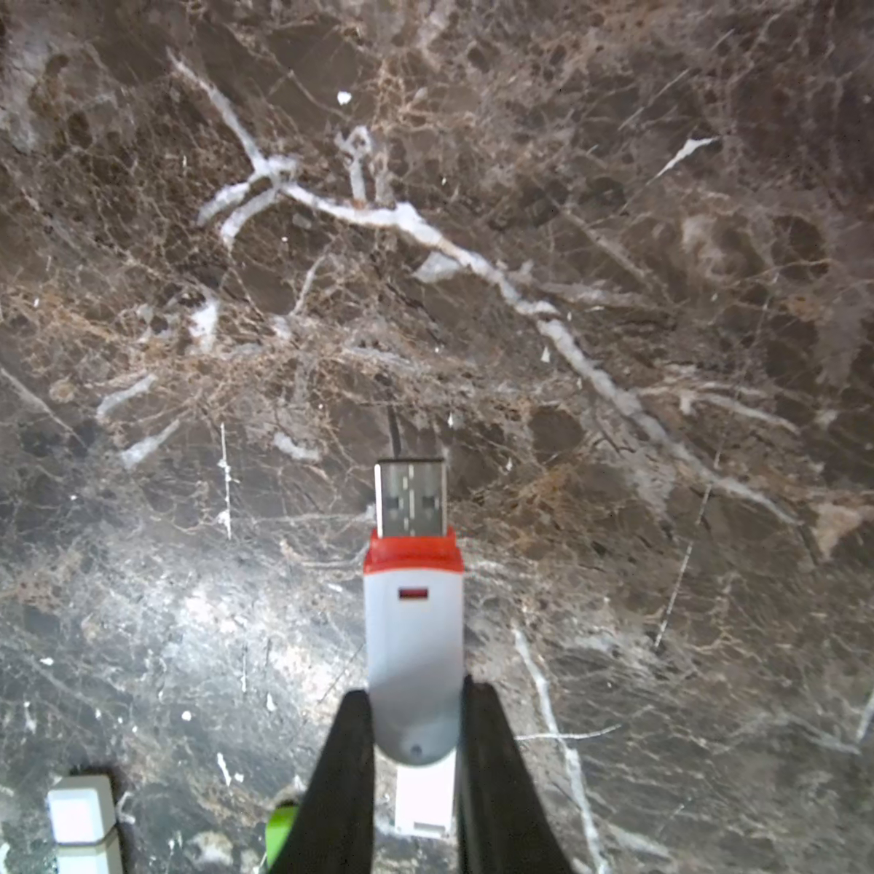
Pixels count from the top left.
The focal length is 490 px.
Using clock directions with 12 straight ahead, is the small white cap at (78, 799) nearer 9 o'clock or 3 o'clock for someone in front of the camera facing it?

3 o'clock

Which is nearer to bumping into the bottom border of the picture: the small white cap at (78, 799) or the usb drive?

The small white cap

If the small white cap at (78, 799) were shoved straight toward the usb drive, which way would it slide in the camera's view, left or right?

Right

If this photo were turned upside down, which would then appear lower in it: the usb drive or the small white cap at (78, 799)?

The usb drive

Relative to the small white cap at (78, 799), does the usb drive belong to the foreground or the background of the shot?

The foreground

